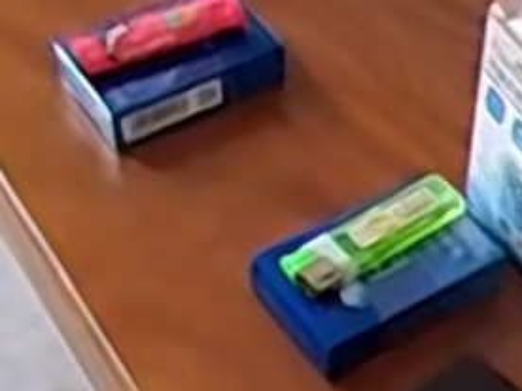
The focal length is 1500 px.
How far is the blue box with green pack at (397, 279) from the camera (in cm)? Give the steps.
Opposite edges: (278, 328), (473, 215)
Physical size ≈ 9.0 cm
Apparent size = √((473 - 278)² + (328 - 215)²) = 225 px
Depth = focal length × physical size / apparent size = 1500 × 9.0 / 225 = 60.0 cm
